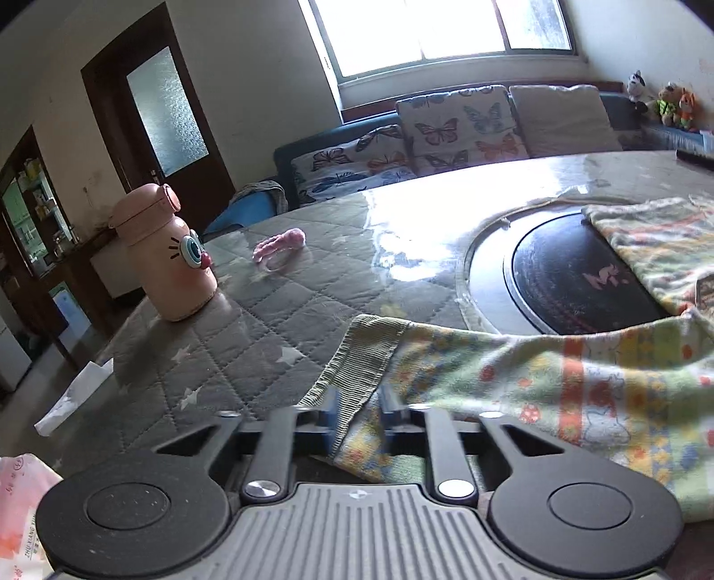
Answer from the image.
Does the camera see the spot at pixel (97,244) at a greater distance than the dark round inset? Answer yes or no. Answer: yes
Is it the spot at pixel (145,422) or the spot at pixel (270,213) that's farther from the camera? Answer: the spot at pixel (270,213)
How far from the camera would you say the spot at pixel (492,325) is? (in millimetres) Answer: 203 mm
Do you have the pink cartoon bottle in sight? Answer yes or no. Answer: yes
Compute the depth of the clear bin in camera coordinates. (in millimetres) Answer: can't see any clear bin
